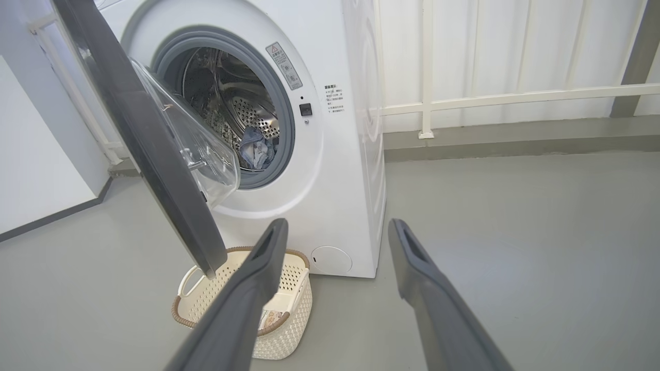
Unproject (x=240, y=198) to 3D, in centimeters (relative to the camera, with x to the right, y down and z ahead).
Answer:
(-20.9, 3.7, 61.2)

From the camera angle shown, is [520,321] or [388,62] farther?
[388,62]

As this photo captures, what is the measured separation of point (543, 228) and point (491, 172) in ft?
1.172

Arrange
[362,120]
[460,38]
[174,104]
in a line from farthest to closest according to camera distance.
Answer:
[460,38], [362,120], [174,104]

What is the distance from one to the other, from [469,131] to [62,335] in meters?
1.645

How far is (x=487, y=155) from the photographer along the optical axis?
43.85 inches

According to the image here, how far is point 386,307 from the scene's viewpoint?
565 mm

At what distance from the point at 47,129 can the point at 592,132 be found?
254.2 centimetres

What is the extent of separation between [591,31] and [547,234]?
2.675 feet

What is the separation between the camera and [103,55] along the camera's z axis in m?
0.216

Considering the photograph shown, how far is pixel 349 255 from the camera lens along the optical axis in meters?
0.591

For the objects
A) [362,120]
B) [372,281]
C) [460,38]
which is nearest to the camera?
[362,120]

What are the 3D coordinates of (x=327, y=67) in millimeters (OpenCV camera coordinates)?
(0, -179, 395)

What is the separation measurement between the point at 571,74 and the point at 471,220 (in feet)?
2.482

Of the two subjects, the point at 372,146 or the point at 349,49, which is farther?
the point at 372,146

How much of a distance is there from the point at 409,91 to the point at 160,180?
1.112 m

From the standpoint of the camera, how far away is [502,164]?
104.2 cm

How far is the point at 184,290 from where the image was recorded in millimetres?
548

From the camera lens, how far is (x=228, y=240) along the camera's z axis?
2.221ft

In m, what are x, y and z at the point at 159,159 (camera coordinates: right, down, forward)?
(-0.155, -0.021, 0.233)

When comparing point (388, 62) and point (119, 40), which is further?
point (388, 62)

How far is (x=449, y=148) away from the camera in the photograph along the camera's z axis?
114.2 cm

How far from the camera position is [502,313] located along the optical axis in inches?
19.78
